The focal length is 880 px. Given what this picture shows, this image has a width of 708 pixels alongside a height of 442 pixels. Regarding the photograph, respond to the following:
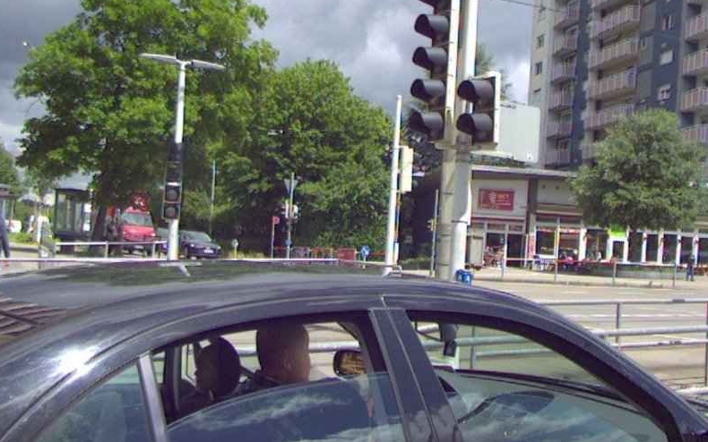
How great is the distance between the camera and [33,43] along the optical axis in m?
28.6

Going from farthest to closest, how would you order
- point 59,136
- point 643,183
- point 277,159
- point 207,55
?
point 277,159
point 643,183
point 207,55
point 59,136

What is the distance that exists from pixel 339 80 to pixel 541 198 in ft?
56.2

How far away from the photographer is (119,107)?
92.3 feet

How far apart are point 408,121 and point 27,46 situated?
24.5 meters

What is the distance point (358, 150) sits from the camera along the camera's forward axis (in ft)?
213

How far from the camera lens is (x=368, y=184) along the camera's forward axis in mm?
59545

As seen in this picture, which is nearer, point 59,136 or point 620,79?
point 59,136

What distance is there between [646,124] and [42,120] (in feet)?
109

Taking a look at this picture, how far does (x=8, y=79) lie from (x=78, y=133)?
118 inches

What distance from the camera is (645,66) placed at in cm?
7667

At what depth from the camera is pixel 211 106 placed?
115ft

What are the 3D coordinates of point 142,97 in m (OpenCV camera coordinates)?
(-6.70, -3.75, 27.62)

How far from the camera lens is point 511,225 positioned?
196 ft

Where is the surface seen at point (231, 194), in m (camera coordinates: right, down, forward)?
(-9.50, -1.95, 67.74)

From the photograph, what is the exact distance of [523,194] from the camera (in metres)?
59.4

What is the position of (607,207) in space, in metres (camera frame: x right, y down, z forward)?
(14.00, -0.70, 50.05)

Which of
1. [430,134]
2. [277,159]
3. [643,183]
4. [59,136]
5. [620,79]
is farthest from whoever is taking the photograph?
[620,79]

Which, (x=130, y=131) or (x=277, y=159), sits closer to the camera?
(x=130, y=131)

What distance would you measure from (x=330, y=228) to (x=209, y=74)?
30334mm

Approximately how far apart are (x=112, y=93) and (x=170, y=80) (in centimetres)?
212

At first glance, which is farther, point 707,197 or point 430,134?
point 707,197

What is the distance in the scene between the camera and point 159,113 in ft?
93.2
